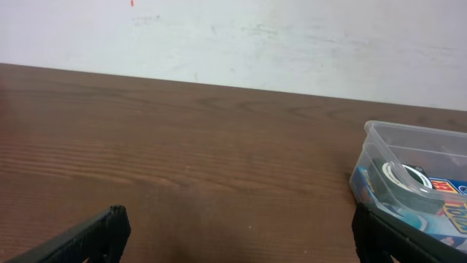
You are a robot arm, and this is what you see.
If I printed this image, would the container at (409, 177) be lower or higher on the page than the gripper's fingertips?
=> higher
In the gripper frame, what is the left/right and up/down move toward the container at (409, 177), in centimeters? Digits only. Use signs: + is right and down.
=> [17.8, 7.5]
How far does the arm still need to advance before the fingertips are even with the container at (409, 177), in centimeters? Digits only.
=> 12.4
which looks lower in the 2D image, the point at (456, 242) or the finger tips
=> the point at (456, 242)
